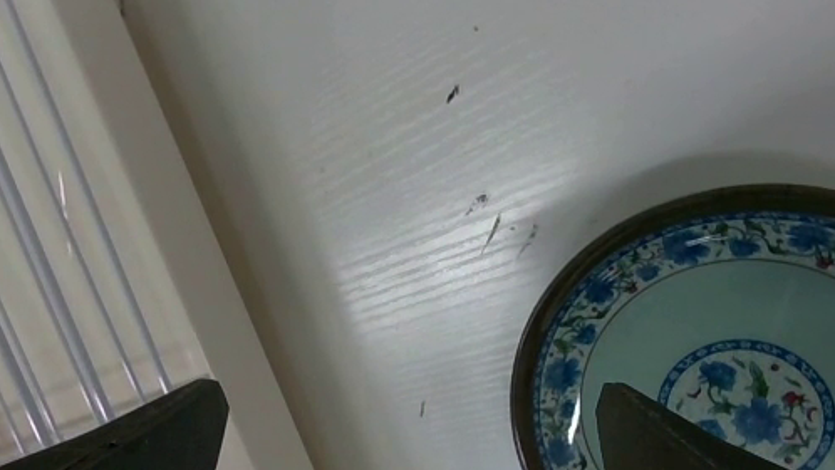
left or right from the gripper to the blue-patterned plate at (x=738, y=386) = right
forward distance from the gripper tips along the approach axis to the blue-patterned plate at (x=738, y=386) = 3.8 cm
